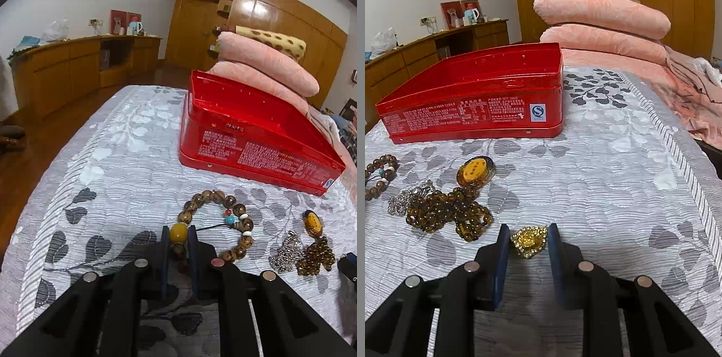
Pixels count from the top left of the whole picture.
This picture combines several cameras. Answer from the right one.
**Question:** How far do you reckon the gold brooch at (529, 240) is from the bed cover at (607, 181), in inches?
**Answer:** It's about 3.2in.

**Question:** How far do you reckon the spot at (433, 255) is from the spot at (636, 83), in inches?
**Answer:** It's about 16.3in.

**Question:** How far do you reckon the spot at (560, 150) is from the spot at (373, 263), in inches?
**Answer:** It's about 7.9in.

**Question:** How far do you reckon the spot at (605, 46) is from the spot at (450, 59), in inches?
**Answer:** It's about 28.3in.

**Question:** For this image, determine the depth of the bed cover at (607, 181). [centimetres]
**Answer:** 15.6cm, roughly.

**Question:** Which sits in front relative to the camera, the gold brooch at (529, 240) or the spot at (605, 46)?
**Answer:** The gold brooch at (529, 240) is closer.

